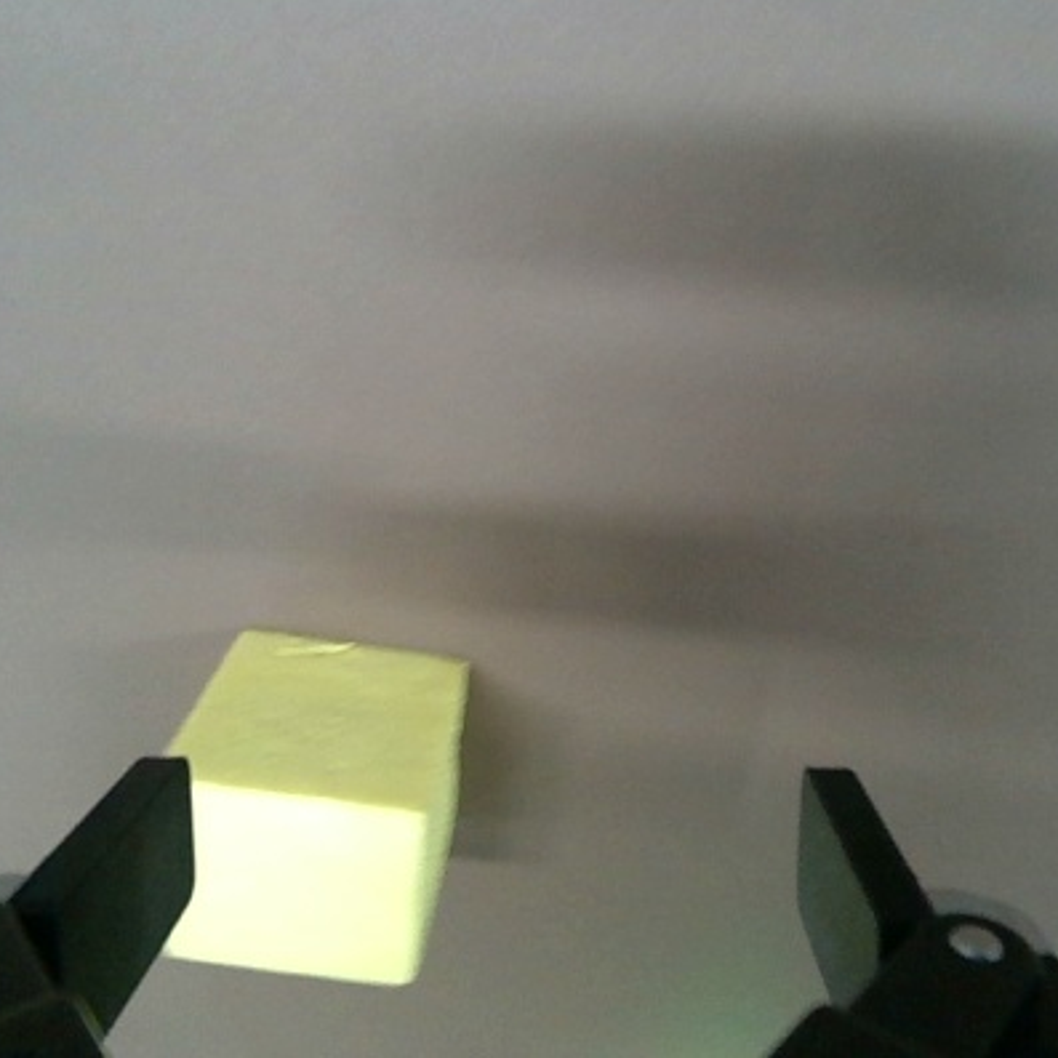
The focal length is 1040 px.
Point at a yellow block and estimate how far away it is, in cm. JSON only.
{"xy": [329, 806], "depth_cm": 22.9}
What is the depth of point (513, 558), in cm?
27.0
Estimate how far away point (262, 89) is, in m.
0.228
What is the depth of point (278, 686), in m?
0.263
